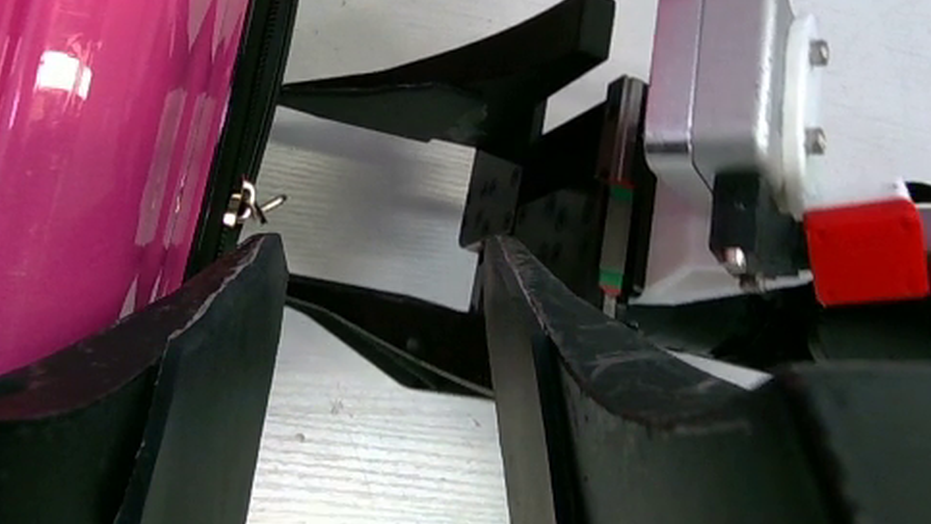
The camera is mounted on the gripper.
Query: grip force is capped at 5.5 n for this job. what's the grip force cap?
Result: the grip force is capped at 5.5 n.
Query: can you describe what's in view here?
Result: two dark gripper fingers reach in from the bottom over a pale, streaky surface. a shiny pink item with a black zipper is on the left, and another black two-pronged gripper points toward it from the right. that second gripper is attached to silvery hardware with a bright red part near it.
Query: Please report the left/right offset of the point near (39, 24) from the gripper. [millimetres] No need to be exact. Return JSON. Positive means right.
Result: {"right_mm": -45}
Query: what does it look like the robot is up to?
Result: it looks like two grippers are handling or opening a zippered pink item together.
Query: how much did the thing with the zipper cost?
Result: can't tell from the photo
